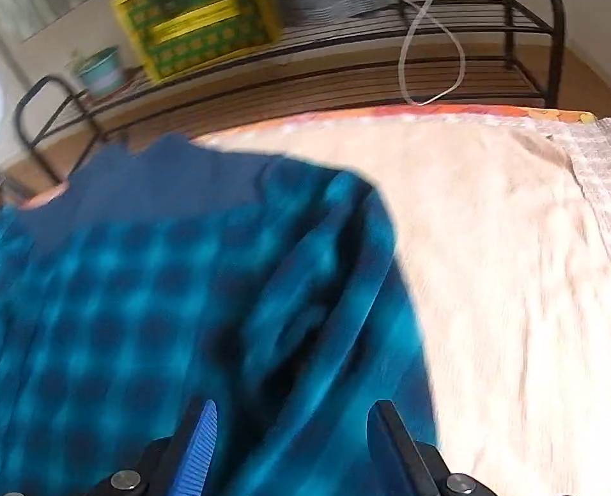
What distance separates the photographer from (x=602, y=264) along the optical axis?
0.760ft

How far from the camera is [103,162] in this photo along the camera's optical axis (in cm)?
43.3

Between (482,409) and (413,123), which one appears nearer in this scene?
(482,409)

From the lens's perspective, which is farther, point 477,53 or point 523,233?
point 477,53

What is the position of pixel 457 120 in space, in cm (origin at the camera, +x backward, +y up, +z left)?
(-36.8, 13.4, -15.4)

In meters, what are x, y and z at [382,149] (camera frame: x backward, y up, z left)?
(-0.355, 0.092, -0.071)

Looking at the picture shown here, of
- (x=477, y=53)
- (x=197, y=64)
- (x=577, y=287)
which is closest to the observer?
(x=577, y=287)

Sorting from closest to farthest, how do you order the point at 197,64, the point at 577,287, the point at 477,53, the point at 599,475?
the point at 599,475 → the point at 577,287 → the point at 197,64 → the point at 477,53

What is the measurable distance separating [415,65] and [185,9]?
64.4 centimetres

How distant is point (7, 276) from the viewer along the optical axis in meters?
0.333

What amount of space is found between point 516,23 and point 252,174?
3.037ft

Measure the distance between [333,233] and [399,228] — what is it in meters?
0.052

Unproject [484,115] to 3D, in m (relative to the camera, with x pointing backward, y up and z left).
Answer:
(-0.368, 0.144, -0.186)

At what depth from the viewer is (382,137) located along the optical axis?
1.206 ft

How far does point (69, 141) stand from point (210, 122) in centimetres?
72.1

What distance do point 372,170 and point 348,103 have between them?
0.694 m

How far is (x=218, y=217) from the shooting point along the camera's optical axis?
329 mm

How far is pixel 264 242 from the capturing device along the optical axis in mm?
300

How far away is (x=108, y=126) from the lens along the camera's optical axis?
1.251m

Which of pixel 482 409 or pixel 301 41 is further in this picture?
pixel 301 41

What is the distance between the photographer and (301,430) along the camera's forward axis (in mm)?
199

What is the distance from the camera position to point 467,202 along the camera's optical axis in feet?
0.958

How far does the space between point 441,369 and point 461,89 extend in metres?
0.909
